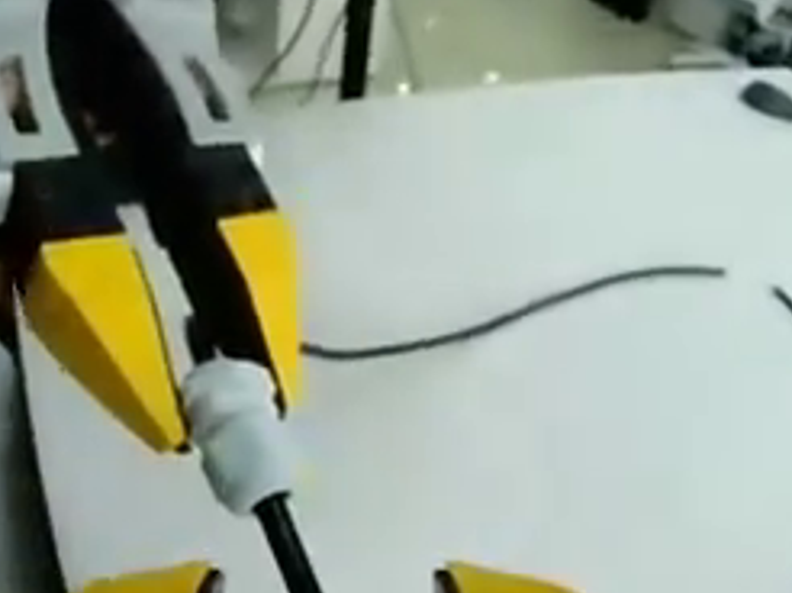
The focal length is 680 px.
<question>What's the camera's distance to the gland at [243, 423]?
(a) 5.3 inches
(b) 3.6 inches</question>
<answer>(a)</answer>
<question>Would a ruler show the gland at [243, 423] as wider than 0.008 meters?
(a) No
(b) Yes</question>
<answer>(b)</answer>
